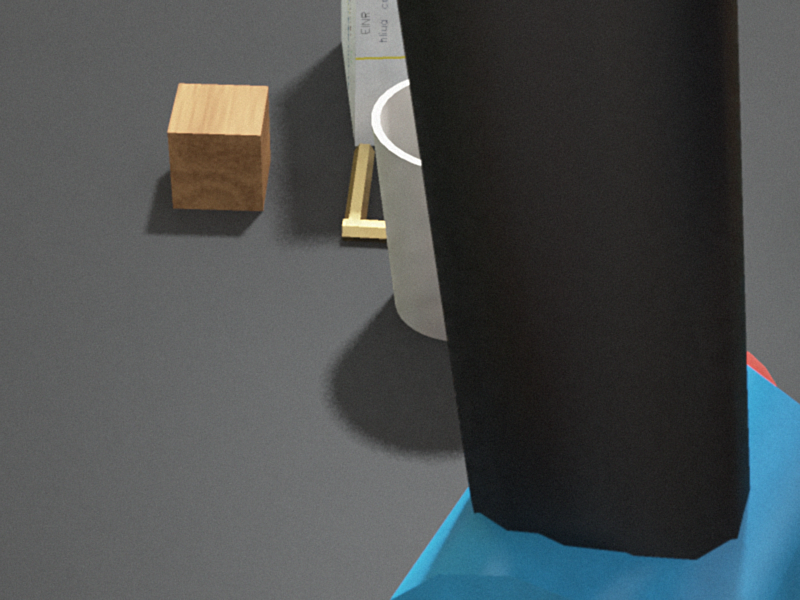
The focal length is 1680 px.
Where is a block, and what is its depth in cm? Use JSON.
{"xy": [219, 147], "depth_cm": 71.2}
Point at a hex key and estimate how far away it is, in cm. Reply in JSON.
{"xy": [360, 201], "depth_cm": 72.5}
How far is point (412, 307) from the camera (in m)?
0.663
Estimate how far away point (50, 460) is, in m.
0.609
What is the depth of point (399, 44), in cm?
74.1
